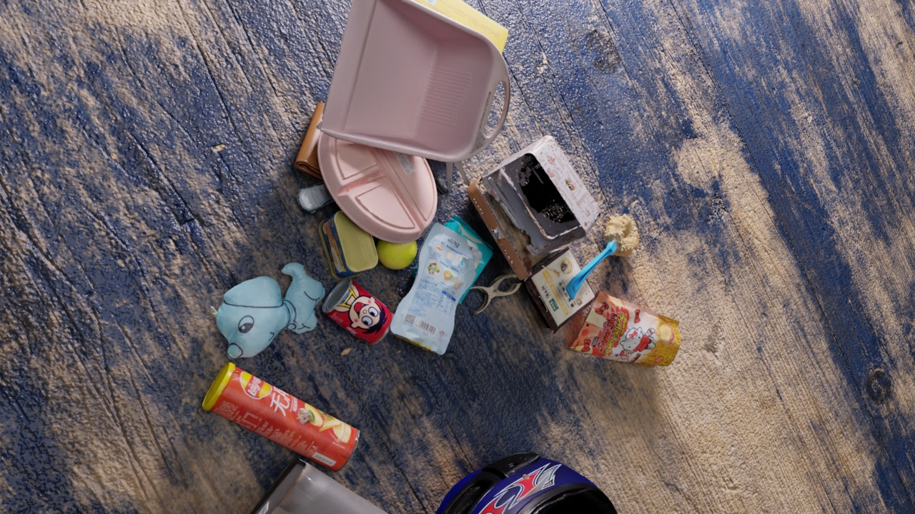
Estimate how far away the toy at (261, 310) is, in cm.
95.6
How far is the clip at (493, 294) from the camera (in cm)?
113.4
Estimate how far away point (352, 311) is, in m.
0.970
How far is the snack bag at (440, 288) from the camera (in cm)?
103.1
